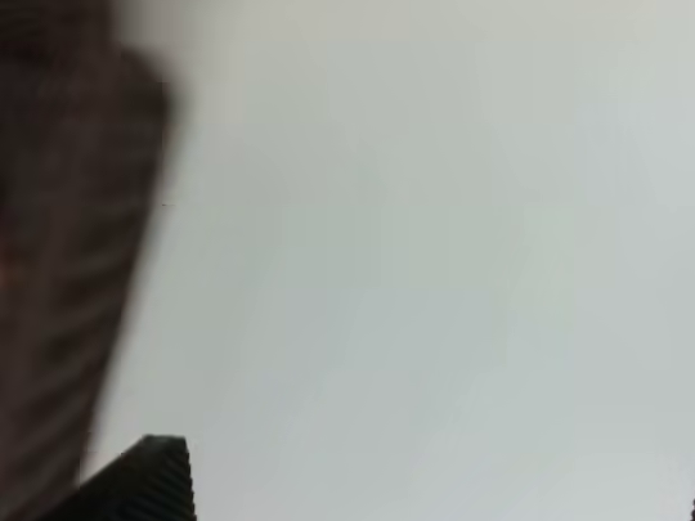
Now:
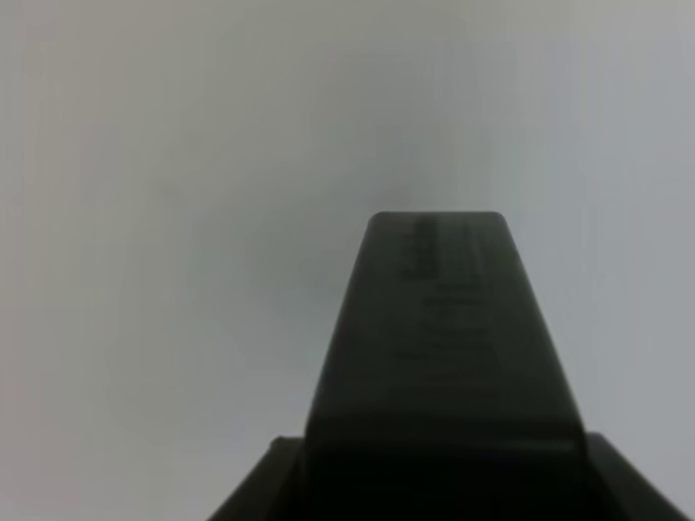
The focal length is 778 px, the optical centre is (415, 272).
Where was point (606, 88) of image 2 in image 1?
out of view
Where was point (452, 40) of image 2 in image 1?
out of view
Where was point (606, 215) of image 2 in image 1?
out of view
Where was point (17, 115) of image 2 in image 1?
[478, 145]
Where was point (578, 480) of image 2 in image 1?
on the gripper
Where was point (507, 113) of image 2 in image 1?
out of view
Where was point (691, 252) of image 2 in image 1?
out of view
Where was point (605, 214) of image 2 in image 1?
out of view
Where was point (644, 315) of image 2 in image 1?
out of view
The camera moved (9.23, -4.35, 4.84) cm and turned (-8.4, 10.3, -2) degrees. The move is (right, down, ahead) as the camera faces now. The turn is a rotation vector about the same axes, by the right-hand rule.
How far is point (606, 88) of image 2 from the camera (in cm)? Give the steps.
Same point in image 1: out of view, so can't triangulate
Depth ≈ 23.3 cm
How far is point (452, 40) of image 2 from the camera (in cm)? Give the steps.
Same point in image 1: out of view, so can't triangulate
Depth ≈ 23.0 cm
